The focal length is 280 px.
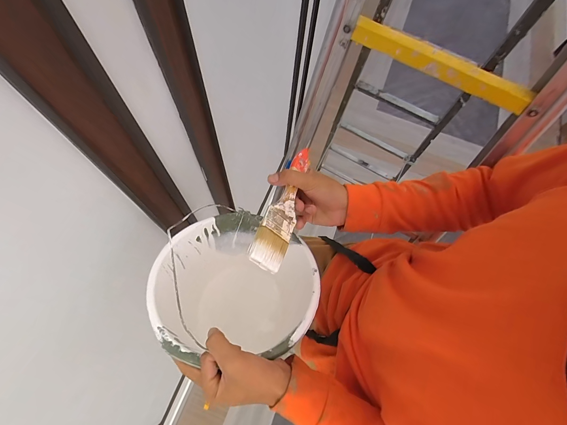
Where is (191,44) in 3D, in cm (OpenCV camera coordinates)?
(-17.5, -31.8, 52.5)

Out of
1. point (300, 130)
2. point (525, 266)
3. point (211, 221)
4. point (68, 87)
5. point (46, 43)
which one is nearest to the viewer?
point (525, 266)

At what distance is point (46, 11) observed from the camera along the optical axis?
0.946ft

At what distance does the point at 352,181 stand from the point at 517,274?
2256mm

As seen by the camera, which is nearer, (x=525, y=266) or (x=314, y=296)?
(x=525, y=266)

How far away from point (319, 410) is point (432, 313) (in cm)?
17.3

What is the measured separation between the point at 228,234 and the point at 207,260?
63mm

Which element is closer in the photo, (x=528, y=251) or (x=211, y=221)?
(x=528, y=251)

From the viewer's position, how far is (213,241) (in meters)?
0.511

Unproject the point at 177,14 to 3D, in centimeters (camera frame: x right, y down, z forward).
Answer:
(-18.0, -33.3, 47.0)

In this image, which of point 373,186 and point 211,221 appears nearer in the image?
point 373,186

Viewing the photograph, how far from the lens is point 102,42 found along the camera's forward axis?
0.368 meters

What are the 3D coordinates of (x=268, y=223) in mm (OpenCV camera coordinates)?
(-20, 15, 360)

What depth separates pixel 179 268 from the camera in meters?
0.477

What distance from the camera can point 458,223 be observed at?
0.412 metres

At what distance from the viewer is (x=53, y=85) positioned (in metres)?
0.323

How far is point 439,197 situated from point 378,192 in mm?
87

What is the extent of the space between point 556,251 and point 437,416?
0.148m

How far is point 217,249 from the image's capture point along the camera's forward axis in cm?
52.4

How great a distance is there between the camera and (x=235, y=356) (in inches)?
12.30

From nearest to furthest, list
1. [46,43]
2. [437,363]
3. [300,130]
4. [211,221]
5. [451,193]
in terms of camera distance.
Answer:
[437,363] → [46,43] → [451,193] → [211,221] → [300,130]

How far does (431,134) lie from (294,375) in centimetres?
113.3

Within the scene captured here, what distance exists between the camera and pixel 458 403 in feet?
0.644
